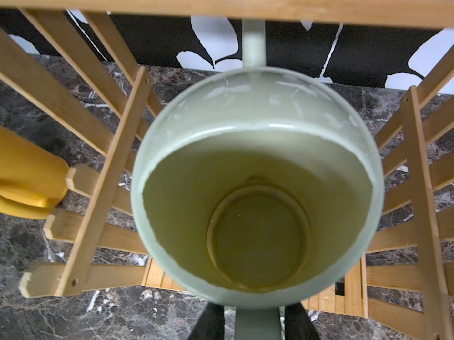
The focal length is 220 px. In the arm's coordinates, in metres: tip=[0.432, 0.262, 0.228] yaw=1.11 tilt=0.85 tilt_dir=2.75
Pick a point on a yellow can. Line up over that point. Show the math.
Yellow can: at (1, 171)
Where the gripper would land: (252, 307)
Offset right in the picture ≈ -0.306 m
Offset up in the picture ≈ 0.117 m
Picture right, in the arm's axes = (cos(yaw), sin(yaw)) = (cos(1.11), sin(1.11)) = (0.445, 0.896)
Picture up, in the arm's axes = (-sin(yaw), cos(yaw)) = (-0.896, 0.445)
Move = offset right × picture right + offset up × picture up = -0.306 × (0.445, 0.896) + 0.117 × (-0.896, 0.445) = (-0.241, -0.222) m
Target = tip + move = (0.432, 0.262) + (-0.241, -0.222) = (0.191, 0.040) m
Distance to move = √((-0.241)² + (-0.222)²) = 0.328 m
Lined up before the move (within 0.02 m)? 0.328 ≥ 0.02, so no
